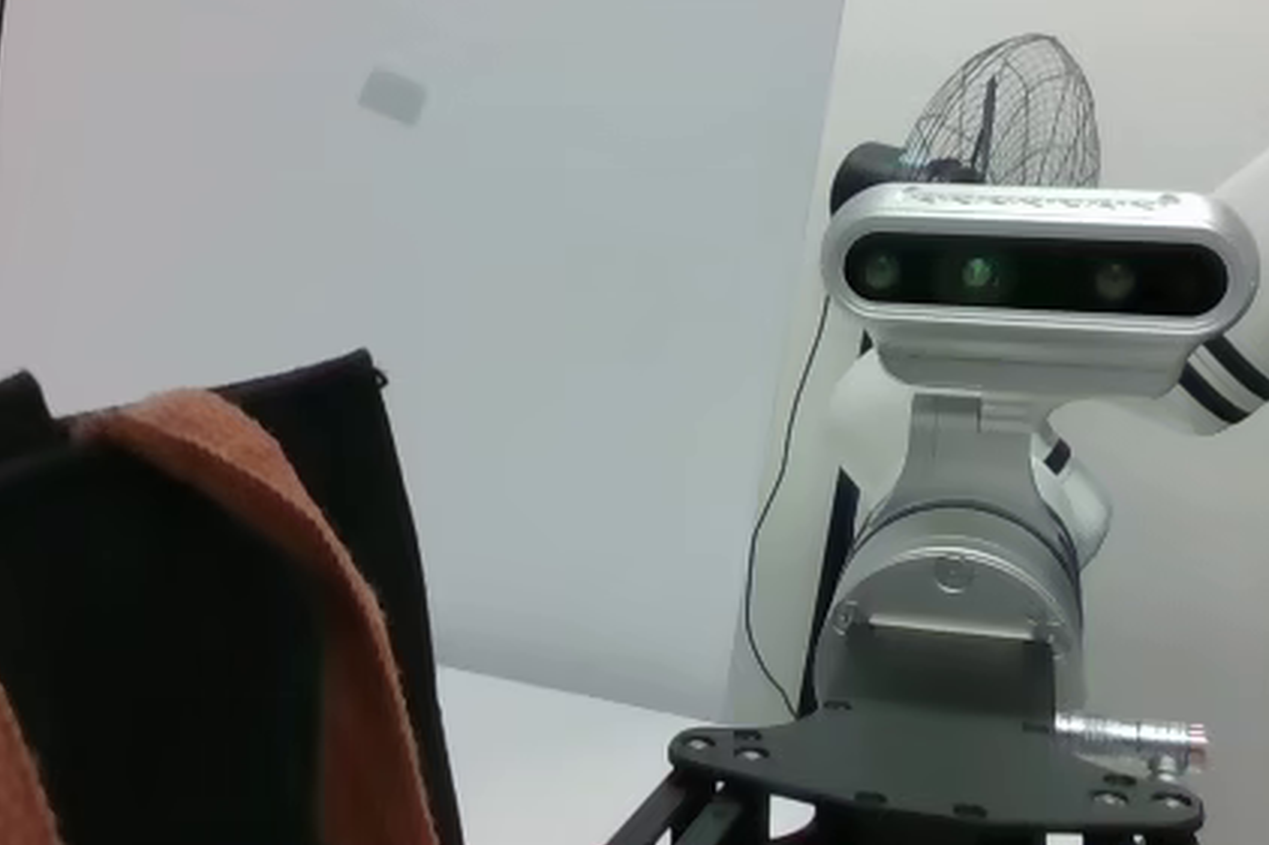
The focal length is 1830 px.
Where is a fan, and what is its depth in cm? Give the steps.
Position in the image: (1008, 121)
Endpoints: (924, 109), (1093, 109)
Span in the image = 1093 - 924 = 169 px
Actual span ≈ 19.0 cm
Distance from the camera = focal length × actual span / span in the image = 1830 × 19.0 / 169 = 205.7 cm
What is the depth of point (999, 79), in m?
2.148
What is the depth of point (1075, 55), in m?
2.135
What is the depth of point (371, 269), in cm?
86.7
